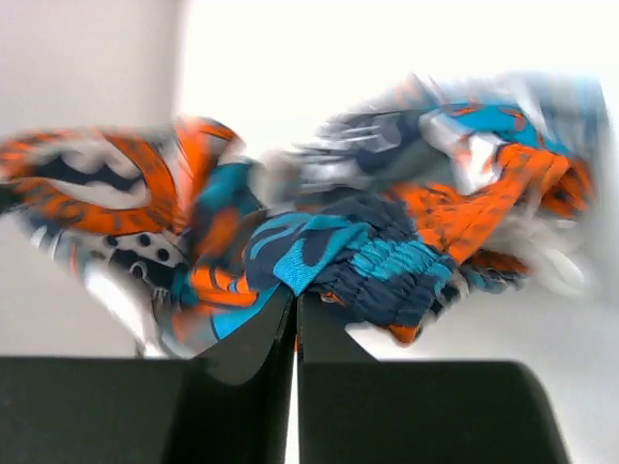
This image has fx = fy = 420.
Q: How far is point [447, 61] from me, looking through this camera? Round it. Tell me briefly.
A: 40 cm, roughly.
Q: How far is point [520, 346] from me, looking through this camera? Round it. Tell me briefly.
A: 35 cm, roughly.
Q: How far is point [74, 352] from me, looking through this camera? Round it. Tell me briefly.
A: 78 cm, roughly.
Q: How far is point [21, 342] from me, looking through this camera? Round it. Tell me briefly.
A: 72 cm, roughly.
